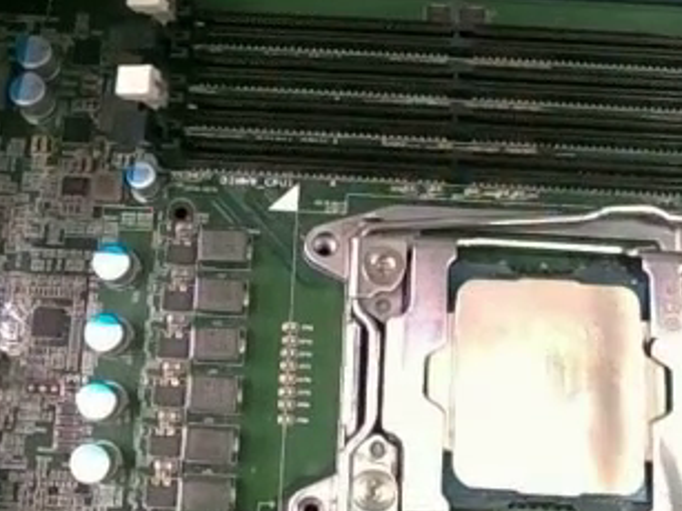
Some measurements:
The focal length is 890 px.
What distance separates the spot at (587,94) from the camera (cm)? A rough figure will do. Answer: 20
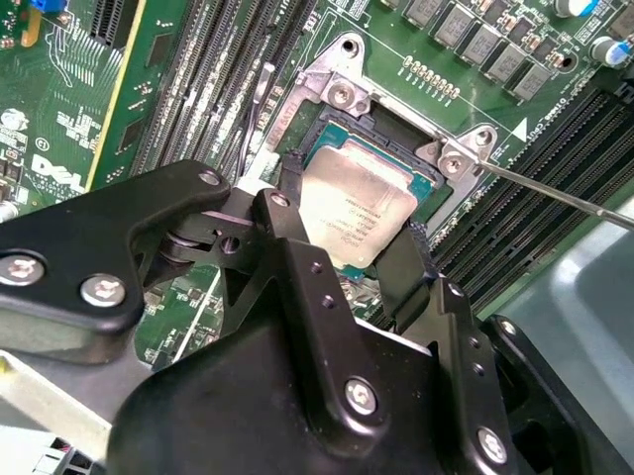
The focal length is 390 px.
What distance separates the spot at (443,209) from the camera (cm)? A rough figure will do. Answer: 15
